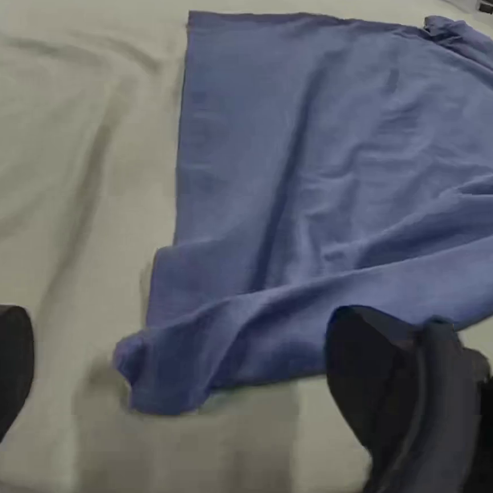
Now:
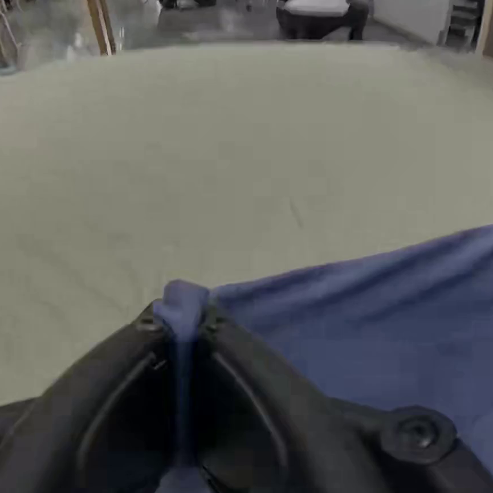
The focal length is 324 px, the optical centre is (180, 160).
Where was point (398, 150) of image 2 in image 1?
[400, 22]
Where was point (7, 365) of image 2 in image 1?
[75, 68]
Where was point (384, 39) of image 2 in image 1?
hidden
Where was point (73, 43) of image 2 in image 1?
out of view
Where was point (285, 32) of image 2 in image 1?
out of view
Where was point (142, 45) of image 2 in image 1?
out of view
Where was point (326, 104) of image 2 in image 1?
out of view
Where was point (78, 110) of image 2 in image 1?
out of view
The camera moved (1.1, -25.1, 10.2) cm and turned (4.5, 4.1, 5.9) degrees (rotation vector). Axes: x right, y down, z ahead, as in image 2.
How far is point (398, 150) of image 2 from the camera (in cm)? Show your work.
Same point in image 1: (400, 22)
Lens distortion: too large to triangulate
Depth ≈ 44.8 cm
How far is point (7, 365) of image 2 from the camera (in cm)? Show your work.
Same point in image 1: (75, 68)
Lens distortion: too large to triangulate
Depth ≈ 23.2 cm
